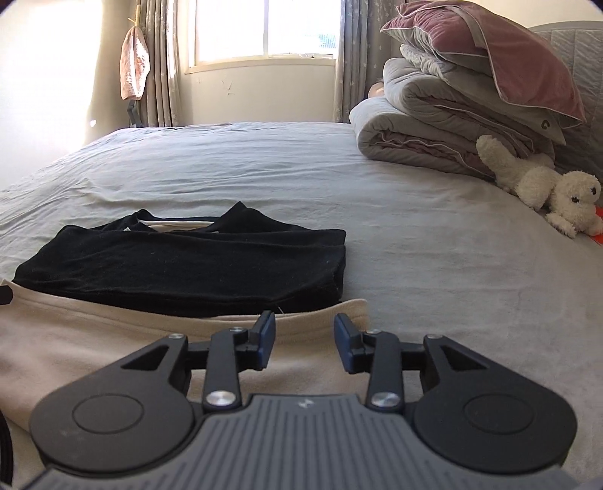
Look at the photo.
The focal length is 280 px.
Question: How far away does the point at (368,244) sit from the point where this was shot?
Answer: 30.9 centimetres

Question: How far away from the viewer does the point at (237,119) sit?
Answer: 224.8 centimetres

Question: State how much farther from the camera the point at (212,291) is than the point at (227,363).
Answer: 13.9 centimetres

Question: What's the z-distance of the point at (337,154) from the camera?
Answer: 69.7 centimetres

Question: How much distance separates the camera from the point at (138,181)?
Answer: 51.0 centimetres

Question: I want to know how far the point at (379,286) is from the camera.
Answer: 24.7 centimetres

